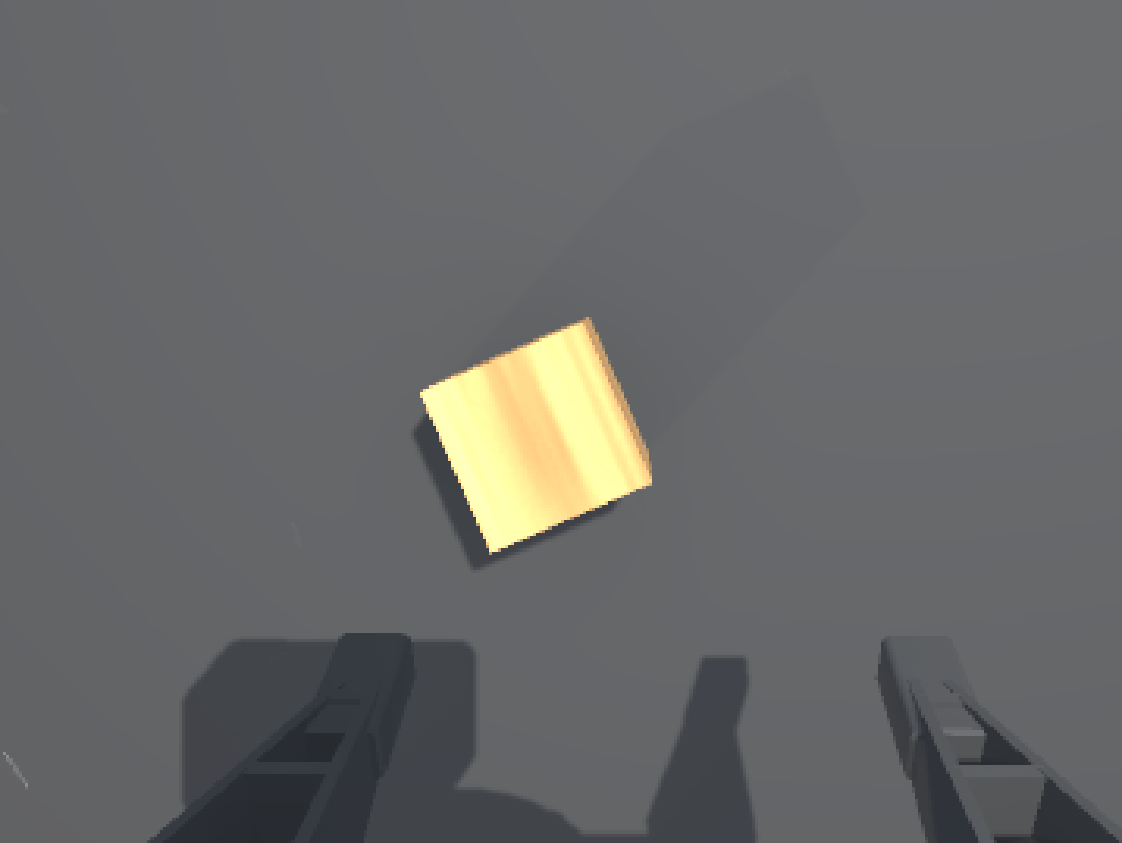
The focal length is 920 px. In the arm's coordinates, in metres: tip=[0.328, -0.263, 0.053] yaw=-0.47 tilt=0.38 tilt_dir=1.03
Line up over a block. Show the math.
Block: at (540, 434)
Going straight down, the gripper lands at: (637, 515)
Offset right in the image ≈ -0.019 m
Offset up in the image ≈ 0.024 m
Image right, in the arm's axes = (cos(yaw), sin(yaw)) = (cos(-0.47), sin(-0.47)) = (0.892, -0.453)
Image up, in the arm's axes = (-sin(yaw), cos(yaw)) = (0.453, 0.892)
Move = offset right · image right + offset up · image up = -0.019 · (0.892, -0.453) + 0.024 · (0.453, 0.892) = (-0.006, 0.030) m
New position = tip + move = (0.328, -0.263) + (-0.006, 0.030) = (0.322, -0.233) m
Length of the move = √((-0.006)² + 0.030²) = 0.031 m
Lined up before moving (within 0.02 m)? 0.031 ≥ 0.02, so no
